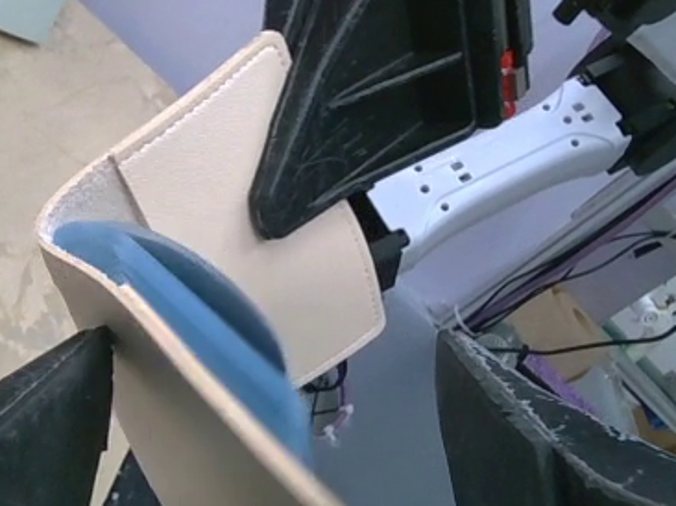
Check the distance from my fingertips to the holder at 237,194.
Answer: around 0.043 m
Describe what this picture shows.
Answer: A beige, stitched holder with a rounded blue object inside it is next to black gripper parts, with a white robot arm and some cables behind.
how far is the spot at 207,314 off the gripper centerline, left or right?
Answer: left 0.011 m
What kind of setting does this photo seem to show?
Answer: An indoor robotics workspace
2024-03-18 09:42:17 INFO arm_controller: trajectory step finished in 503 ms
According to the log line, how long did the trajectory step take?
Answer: 503 ms
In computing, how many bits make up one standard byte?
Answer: Eight bits
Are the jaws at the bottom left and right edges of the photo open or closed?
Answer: The jaws are open, with a wide gap between them.
